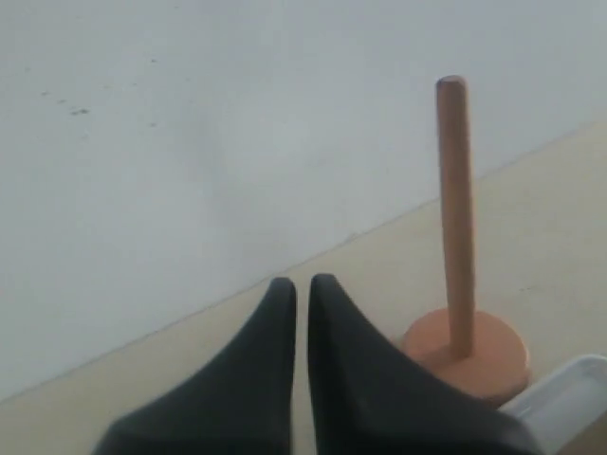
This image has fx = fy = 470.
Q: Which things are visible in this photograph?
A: An upright rod on a round base, a white tray-like object, dark gripper fingers, a pale surface and a wall
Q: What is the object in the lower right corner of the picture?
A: A white, tray-like object
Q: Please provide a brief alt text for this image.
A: Gripper facing a reddish-brown post on a round base
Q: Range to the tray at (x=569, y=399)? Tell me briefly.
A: Estimated at 45.2 centimeters.
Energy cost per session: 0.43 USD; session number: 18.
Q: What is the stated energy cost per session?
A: The stated energy cost is 0.43 USD per session.
